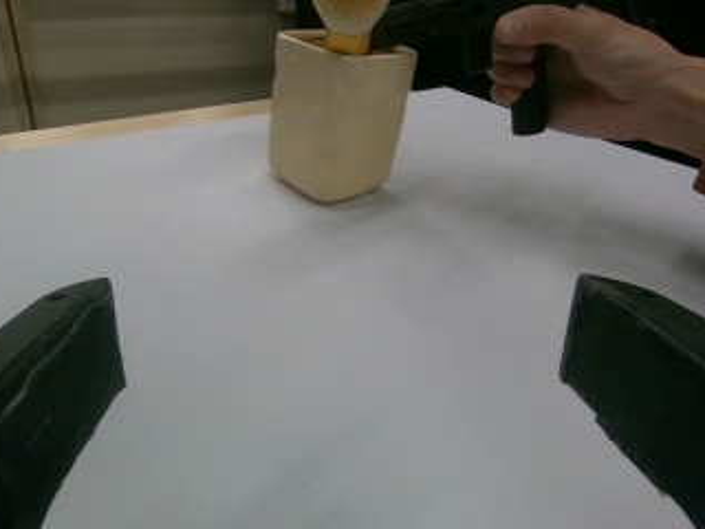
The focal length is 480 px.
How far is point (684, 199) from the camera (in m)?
0.450
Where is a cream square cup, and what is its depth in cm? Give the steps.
Pixel: (340, 93)
Edge pixels: (318, 199), (345, 56)
Span in pixels = sqrt((345 - 318)^2 + (199 - 56)^2) = 146 px
True span ≈ 10.0 cm
Distance = focal length * true span / span in pixels = 480 * 10.0 / 146 = 32.9 cm
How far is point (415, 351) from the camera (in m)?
0.245
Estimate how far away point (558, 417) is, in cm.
21.9
